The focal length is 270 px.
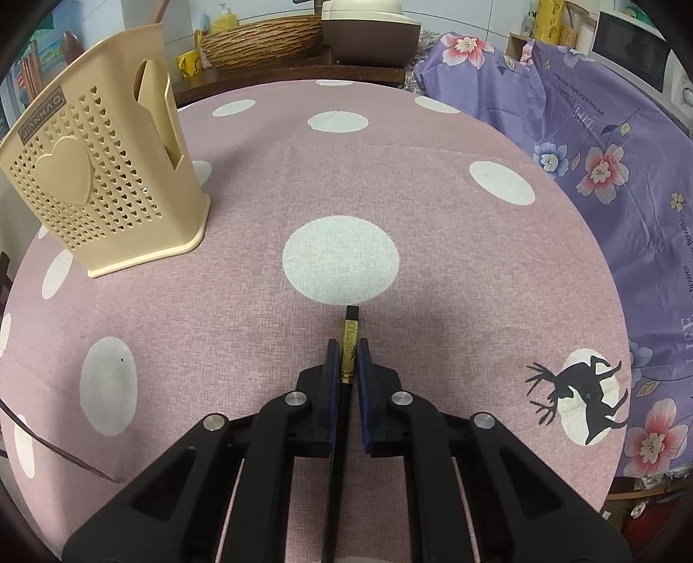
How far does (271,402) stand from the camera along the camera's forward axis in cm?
7.5

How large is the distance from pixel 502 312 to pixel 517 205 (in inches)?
4.67

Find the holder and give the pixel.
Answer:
(100, 173)

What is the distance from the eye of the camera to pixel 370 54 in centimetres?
43.8

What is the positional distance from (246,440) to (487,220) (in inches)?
8.12

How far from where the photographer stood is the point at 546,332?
0.432 ft

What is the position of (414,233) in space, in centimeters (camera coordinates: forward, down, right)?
(17.4, -3.1, 4.5)

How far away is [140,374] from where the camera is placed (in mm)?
117

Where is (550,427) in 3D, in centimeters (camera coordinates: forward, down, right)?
(10.0, 8.3, 11.5)

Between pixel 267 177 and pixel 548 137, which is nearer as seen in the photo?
pixel 267 177

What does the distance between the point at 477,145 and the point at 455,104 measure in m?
0.346

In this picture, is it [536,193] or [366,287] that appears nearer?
[366,287]

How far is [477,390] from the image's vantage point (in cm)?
11.7

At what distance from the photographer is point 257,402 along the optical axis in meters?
0.115

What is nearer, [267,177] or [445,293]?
[445,293]

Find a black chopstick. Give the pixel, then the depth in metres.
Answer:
(351, 329), 0.132 metres

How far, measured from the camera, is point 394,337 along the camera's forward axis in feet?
0.442

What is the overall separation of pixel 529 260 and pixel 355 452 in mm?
171

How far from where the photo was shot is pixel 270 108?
30.9 cm
